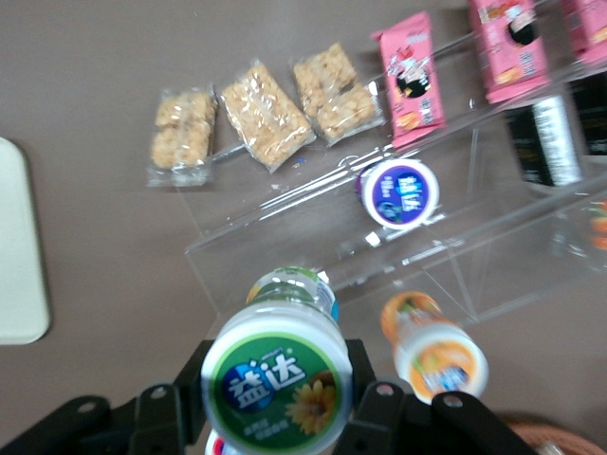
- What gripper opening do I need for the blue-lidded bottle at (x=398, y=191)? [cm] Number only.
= 5.8
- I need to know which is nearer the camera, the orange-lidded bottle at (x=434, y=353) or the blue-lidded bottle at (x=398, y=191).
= orange-lidded bottle
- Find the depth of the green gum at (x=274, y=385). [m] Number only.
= 0.123
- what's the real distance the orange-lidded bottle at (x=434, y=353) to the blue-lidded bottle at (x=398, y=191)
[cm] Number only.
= 11.7
